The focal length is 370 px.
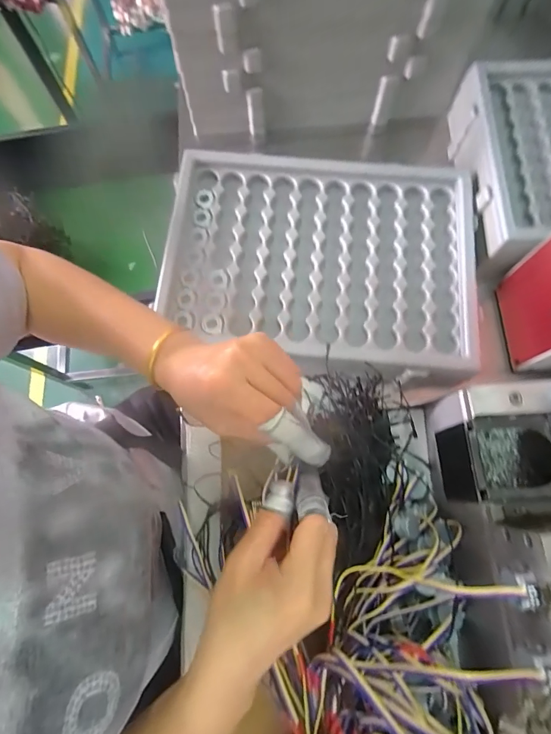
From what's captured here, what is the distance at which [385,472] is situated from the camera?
390mm

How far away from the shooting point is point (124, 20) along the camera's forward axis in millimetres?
1310

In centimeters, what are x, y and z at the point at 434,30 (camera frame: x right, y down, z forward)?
(20.5, -43.5, 48.3)

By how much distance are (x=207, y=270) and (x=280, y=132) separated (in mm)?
302

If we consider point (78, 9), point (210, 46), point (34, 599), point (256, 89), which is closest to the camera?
point (34, 599)

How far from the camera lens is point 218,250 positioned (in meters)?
0.498

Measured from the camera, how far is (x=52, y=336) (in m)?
0.330

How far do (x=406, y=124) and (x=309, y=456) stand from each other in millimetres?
627

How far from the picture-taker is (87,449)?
0.239m

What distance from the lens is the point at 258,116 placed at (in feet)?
1.906

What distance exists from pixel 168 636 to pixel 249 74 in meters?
0.691

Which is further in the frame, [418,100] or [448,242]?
[418,100]

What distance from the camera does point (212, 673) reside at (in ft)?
0.678

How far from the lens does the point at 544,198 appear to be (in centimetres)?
49.0

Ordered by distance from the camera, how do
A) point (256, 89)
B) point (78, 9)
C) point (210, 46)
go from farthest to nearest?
point (78, 9)
point (256, 89)
point (210, 46)

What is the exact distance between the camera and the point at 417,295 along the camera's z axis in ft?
1.591

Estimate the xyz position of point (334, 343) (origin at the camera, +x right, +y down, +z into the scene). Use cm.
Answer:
(7.2, -2.8, 45.3)

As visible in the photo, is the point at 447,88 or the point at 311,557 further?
the point at 447,88

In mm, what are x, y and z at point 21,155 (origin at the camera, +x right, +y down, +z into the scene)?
(-730, -607, 1074)

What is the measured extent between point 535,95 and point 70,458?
734 mm

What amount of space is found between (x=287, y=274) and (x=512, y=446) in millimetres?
316

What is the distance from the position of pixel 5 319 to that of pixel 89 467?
139 millimetres
